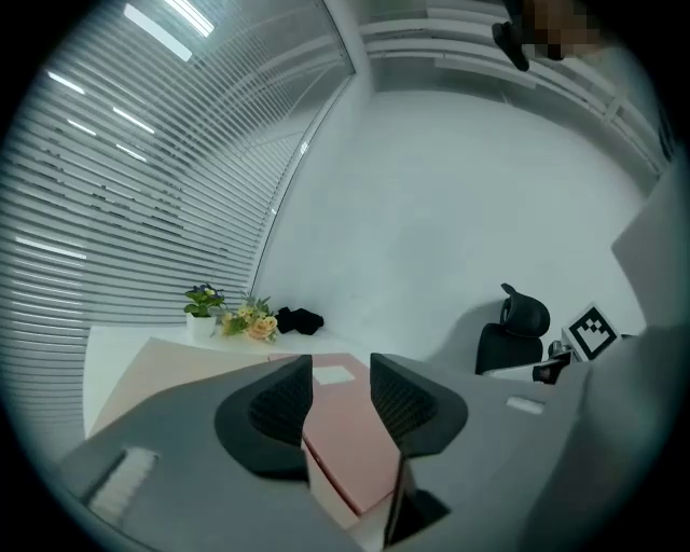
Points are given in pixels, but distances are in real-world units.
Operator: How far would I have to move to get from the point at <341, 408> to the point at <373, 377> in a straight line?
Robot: Approximately 7.2 inches
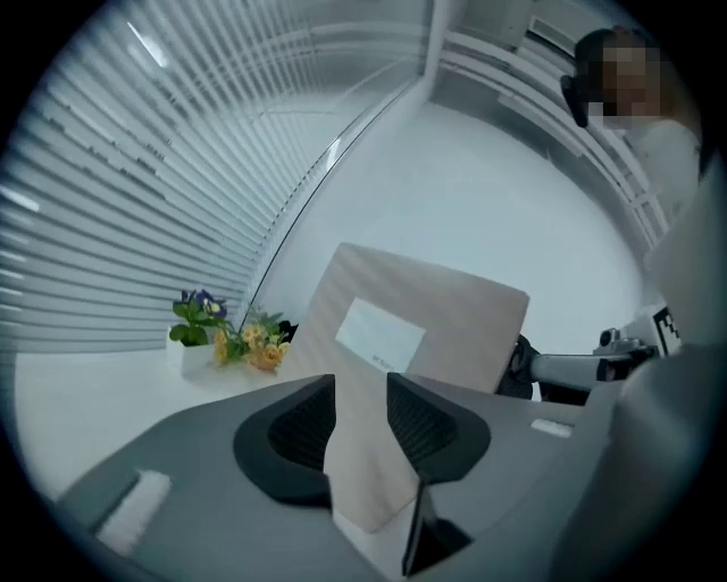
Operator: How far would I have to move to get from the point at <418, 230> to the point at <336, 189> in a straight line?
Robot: Approximately 15.6 inches
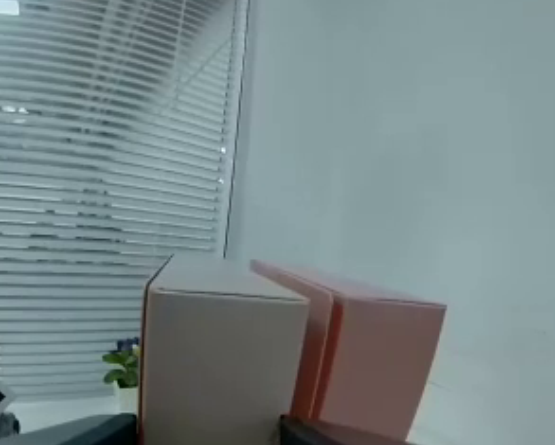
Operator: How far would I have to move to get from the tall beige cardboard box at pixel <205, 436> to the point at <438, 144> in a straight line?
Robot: Approximately 27.2 inches
